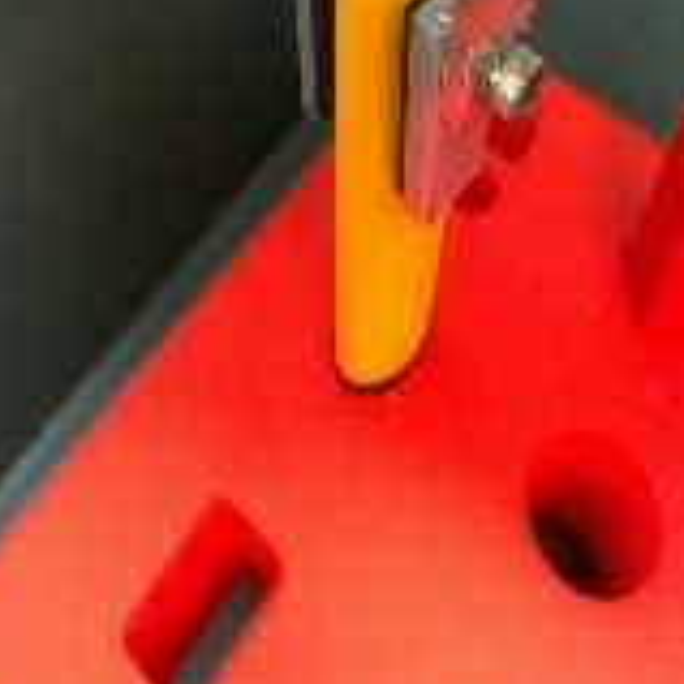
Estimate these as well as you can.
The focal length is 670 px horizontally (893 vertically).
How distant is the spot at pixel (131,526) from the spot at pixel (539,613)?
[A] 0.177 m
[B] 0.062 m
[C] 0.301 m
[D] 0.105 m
[D] 0.105 m
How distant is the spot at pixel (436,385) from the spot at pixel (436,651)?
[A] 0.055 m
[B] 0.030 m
[A] 0.055 m
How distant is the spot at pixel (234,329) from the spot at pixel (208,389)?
0.016 m
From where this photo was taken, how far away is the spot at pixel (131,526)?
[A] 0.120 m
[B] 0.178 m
[B] 0.178 m
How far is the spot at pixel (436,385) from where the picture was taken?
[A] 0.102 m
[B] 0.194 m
[B] 0.194 m
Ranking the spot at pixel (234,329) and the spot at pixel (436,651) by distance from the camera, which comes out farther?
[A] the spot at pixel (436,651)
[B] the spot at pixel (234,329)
[B] the spot at pixel (234,329)
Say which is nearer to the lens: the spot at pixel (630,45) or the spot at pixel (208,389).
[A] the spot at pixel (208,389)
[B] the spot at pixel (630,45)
[A] the spot at pixel (208,389)
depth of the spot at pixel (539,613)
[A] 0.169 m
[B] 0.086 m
[A] 0.169 m
